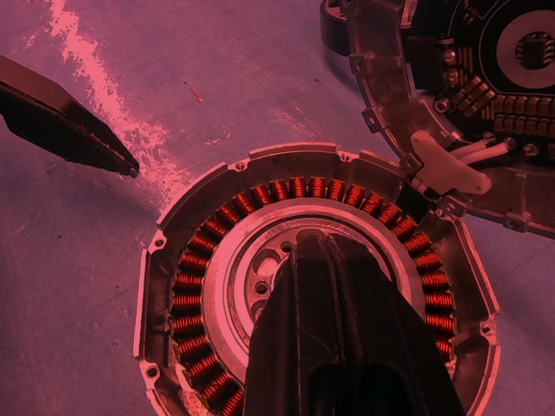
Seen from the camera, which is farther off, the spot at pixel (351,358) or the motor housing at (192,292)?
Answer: The motor housing at (192,292)
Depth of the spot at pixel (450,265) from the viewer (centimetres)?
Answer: About 11.4cm
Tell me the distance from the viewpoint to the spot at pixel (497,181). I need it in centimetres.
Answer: About 10.0cm
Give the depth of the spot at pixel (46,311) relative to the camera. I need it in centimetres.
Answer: About 13.6cm
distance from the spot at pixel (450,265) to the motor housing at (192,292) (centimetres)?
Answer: About 7.7cm
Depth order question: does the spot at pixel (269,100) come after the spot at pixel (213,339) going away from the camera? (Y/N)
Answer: Y
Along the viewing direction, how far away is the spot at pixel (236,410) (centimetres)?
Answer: About 9.5cm
